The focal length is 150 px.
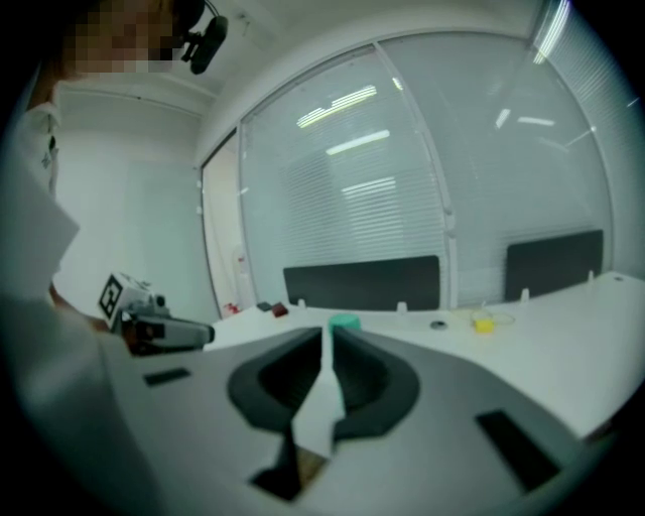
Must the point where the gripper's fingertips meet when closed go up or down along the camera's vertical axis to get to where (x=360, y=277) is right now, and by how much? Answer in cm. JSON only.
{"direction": "down", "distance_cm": 5.9}

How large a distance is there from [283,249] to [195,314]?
150.5 cm

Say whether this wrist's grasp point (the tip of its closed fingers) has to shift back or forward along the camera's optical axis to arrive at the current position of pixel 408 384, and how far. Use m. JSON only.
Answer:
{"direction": "back", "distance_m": 0.061}

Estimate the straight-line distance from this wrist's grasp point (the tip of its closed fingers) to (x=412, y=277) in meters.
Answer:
0.595

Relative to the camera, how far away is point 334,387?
1.019 ft

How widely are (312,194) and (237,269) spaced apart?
1945 mm

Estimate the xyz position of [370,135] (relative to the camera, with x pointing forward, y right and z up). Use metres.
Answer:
(0.611, 0.216, 0.569)

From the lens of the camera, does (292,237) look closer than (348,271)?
No

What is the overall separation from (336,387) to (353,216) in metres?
0.656

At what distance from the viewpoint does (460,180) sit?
0.463m

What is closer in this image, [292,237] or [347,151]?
[347,151]

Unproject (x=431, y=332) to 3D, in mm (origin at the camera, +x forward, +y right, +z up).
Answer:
(436, 374, -278)

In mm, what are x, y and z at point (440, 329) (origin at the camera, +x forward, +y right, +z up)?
(434, 413, -272)

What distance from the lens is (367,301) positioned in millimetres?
676

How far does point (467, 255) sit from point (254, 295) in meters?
1.336

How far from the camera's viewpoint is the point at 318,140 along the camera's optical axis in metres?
0.737

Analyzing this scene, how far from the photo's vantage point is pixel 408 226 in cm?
59.2

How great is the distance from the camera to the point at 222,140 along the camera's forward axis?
1206 millimetres

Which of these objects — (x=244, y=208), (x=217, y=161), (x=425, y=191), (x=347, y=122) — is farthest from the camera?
(x=217, y=161)

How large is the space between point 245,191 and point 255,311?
893mm

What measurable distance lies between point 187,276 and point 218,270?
547 mm

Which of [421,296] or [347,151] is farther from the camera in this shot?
[347,151]

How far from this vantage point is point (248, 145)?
1021 millimetres

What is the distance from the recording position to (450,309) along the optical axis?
1.704 feet

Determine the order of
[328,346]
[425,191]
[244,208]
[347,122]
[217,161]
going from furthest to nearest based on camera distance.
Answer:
[217,161]
[244,208]
[347,122]
[425,191]
[328,346]

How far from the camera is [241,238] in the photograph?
1.094 metres

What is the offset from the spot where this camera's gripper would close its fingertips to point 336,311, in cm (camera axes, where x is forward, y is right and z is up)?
(64.0, 6.0, -24.8)
